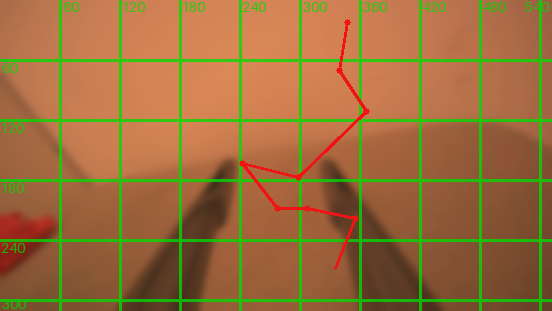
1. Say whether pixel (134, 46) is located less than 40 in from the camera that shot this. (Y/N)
Y
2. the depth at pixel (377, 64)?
Around 20.9 in
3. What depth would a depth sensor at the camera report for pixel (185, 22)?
Around 21.2 in
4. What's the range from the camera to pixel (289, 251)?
Around 9.7 in
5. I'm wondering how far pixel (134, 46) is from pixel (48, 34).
Around 11.9 in
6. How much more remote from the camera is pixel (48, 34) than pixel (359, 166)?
Around 9.9 in
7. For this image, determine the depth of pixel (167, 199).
Around 16.4 in
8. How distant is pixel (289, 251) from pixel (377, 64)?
Around 19.9 in
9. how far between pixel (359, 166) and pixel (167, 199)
Around 14.5 in
